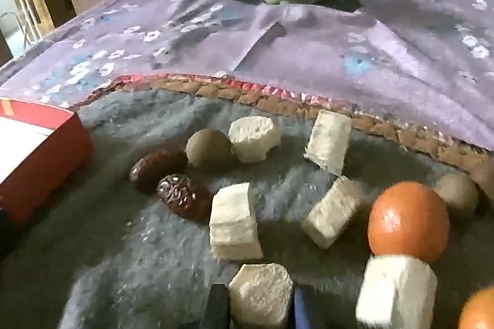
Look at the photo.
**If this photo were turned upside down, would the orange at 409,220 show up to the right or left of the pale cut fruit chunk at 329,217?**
left

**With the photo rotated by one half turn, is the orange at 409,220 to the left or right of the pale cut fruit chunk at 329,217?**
left

